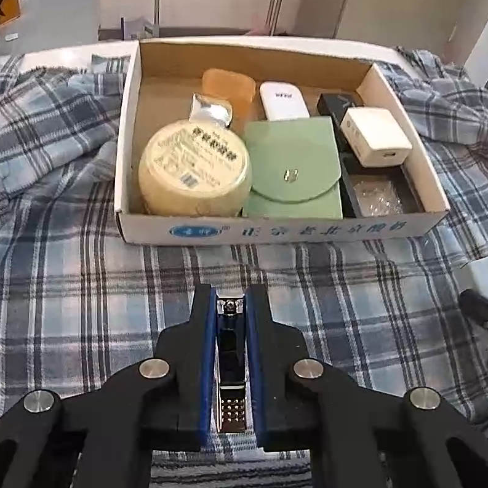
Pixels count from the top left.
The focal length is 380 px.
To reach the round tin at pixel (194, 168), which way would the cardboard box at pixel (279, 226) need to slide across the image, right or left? left
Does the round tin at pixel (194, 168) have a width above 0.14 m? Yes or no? no
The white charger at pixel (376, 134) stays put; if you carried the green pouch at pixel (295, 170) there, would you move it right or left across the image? right
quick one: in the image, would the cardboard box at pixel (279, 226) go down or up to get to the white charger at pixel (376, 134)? up
